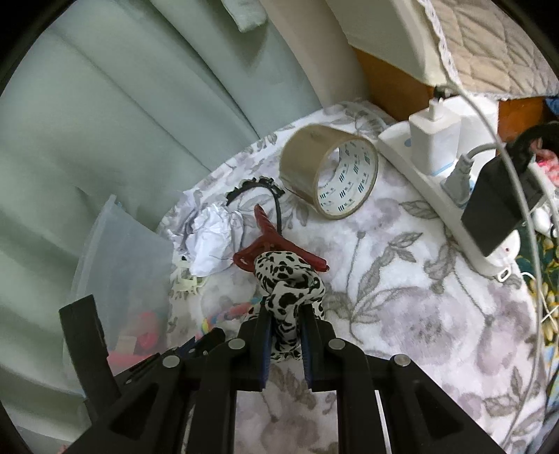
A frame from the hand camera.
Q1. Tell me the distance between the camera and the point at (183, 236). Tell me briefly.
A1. Maybe 24.1 centimeters.

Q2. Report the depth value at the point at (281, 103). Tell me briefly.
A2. It's 30.8 centimeters away.

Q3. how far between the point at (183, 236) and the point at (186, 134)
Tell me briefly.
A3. Close to 19.1 centimeters.

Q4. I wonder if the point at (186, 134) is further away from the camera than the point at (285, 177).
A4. yes

